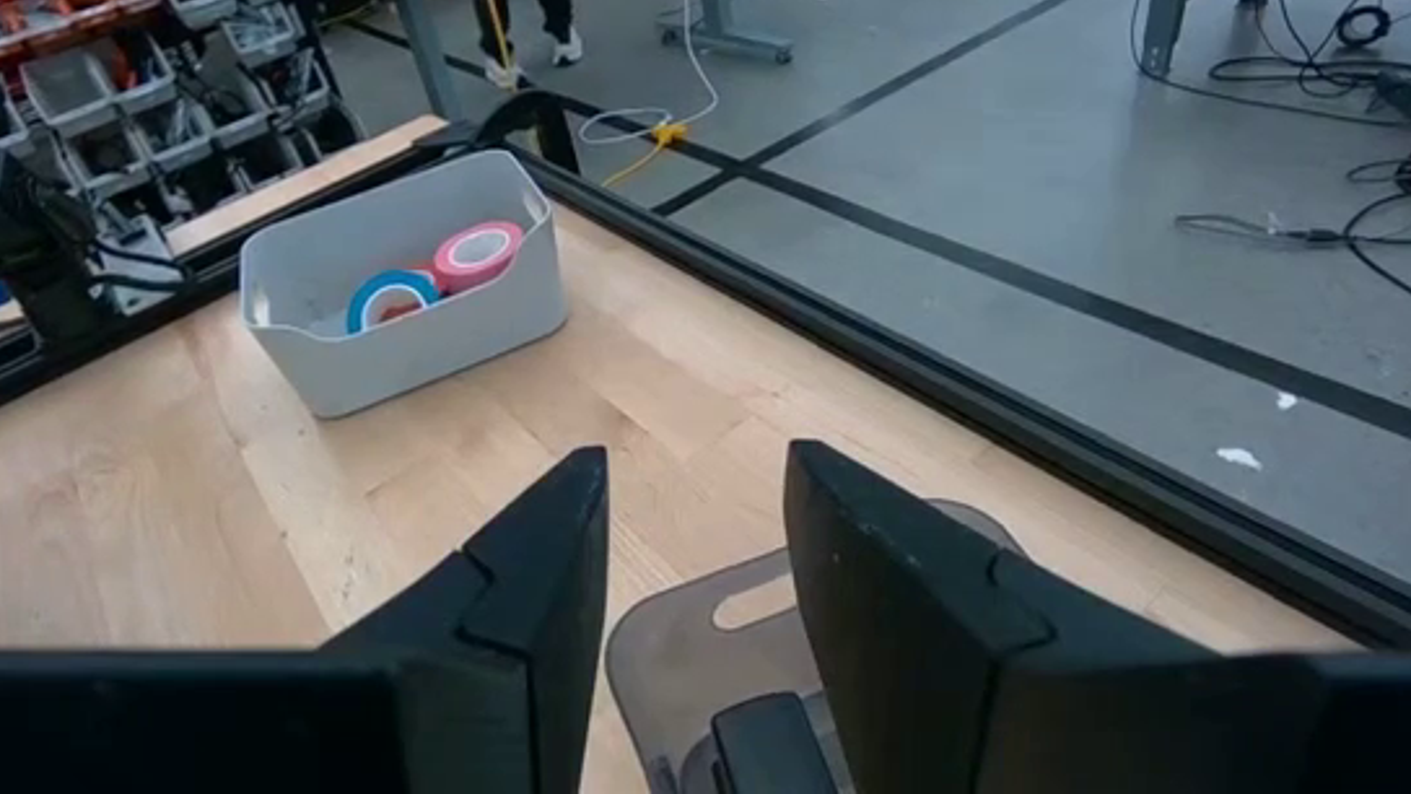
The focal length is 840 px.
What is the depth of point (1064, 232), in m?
1.933
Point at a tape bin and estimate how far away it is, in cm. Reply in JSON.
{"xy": [325, 250], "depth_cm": 59.5}
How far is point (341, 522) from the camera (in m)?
0.455
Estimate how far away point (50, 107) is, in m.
1.946
